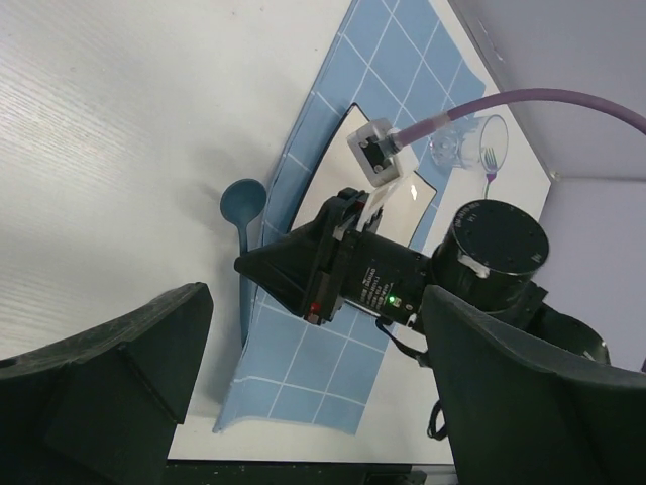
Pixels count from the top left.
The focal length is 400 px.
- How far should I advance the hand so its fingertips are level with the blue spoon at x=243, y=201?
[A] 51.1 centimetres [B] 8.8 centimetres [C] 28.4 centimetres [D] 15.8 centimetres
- D
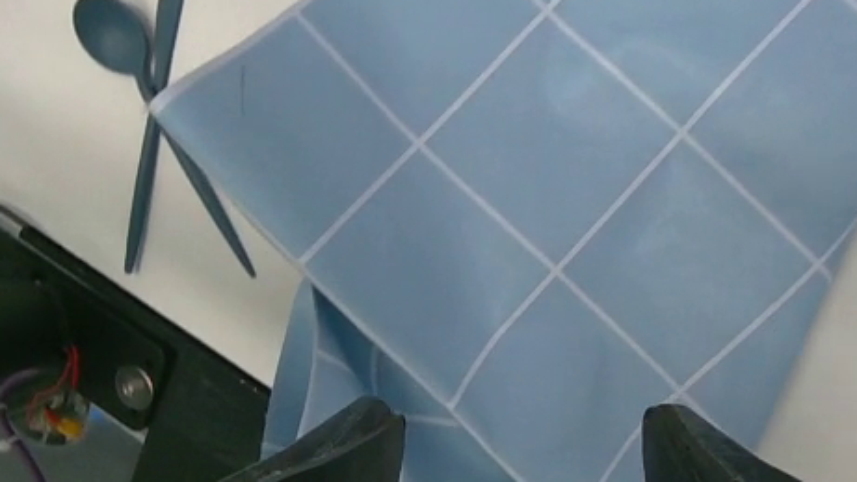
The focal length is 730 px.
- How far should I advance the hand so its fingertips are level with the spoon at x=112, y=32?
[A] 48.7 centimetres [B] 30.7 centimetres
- B
